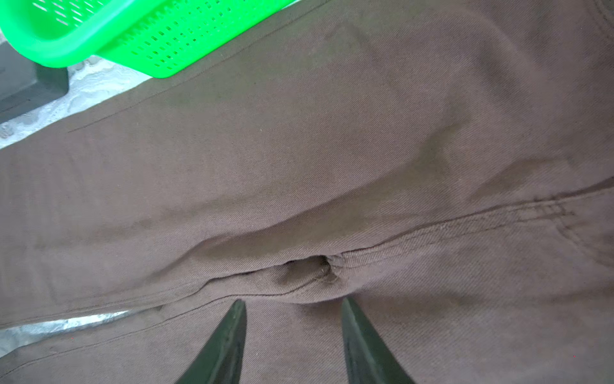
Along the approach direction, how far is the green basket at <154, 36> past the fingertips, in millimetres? 138mm.
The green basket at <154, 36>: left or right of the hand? Left.
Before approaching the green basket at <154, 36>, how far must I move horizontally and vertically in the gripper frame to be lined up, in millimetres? Left 104mm; up 111mm.
